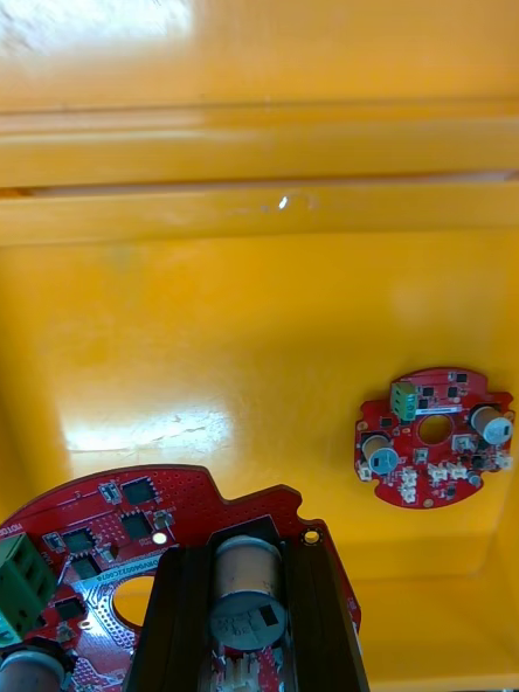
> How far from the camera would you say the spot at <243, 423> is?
About 10.2 in.
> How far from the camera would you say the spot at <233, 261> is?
About 8.5 in.
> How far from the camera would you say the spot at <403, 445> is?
About 10.3 in.
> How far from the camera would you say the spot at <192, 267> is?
About 8.5 in.
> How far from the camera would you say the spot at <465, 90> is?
About 7.4 in.
